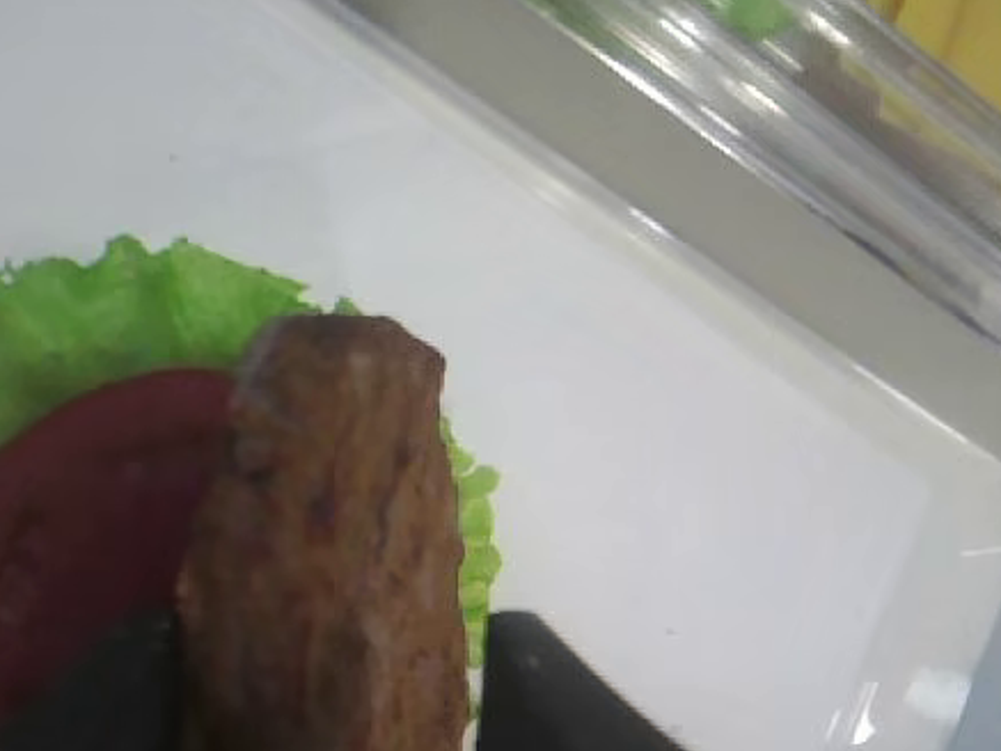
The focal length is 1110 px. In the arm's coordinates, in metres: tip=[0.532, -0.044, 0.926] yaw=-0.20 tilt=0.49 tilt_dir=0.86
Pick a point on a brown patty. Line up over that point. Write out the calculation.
Brown patty: at (321, 694)
Spot straight below the gripper: (336, 693)
Gap right in the picture: about -0.004 m
Gap up in the picture: about 0.001 m
Picture right, in the arm's axes = (cos(yaw), sin(yaw)) = (cos(-0.20), sin(-0.20)) = (0.980, -0.199)
Picture up, in the arm's axes = (-sin(yaw), cos(yaw)) = (0.199, 0.980)
Move = gap right * picture right + gap up * picture up = -0.004 * (0.980, -0.199) + 0.001 * (0.199, 0.980) = (-0.004, 0.002) m
New position = tip + move = (0.532, -0.044) + (-0.004, 0.002) = (0.528, -0.042) m
Distance to move = sqrt((-0.004)^2 + 0.002^2) = 0.004 m
Lined up already (within 0.02 m)? 0.004 < 0.02, so yes
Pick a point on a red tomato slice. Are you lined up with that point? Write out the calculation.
Red tomato slice: at (46, 559)
Spot straight below the gripper: (336, 693)
Gap right in the picture: about -0.030 m
Gap up in the picture: about 0.011 m
Picture right, in the arm's axes = (cos(yaw), sin(yaw)) = (cos(-0.20), sin(-0.20)) = (0.980, -0.199)
Picture up, in the arm's axes = (-sin(yaw), cos(yaw)) = (0.199, 0.980)
Move = gap right * picture right + gap up * picture up = -0.030 * (0.980, -0.199) + 0.011 * (0.199, 0.980) = (-0.027, 0.017) m
New position = tip + move = (0.532, -0.044) + (-0.027, 0.017) = (0.505, -0.027) m
Distance to move = sqrt((-0.027)^2 + 0.017^2) = 0.032 m
Lined up (within 0.02 m)? 0.032 >= 0.02, so no
